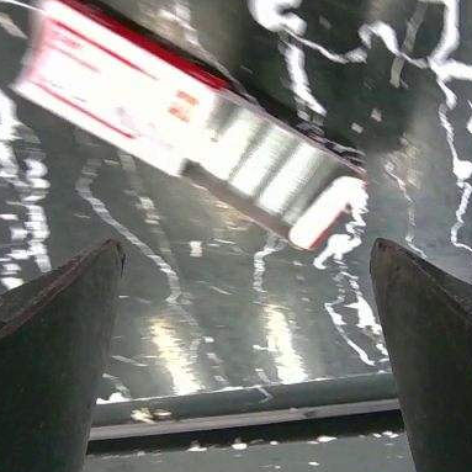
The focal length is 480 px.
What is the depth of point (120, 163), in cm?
19.8
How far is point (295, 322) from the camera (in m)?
0.227
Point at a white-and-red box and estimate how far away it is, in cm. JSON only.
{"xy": [189, 133], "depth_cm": 17.6}
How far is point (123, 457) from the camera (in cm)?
29.7
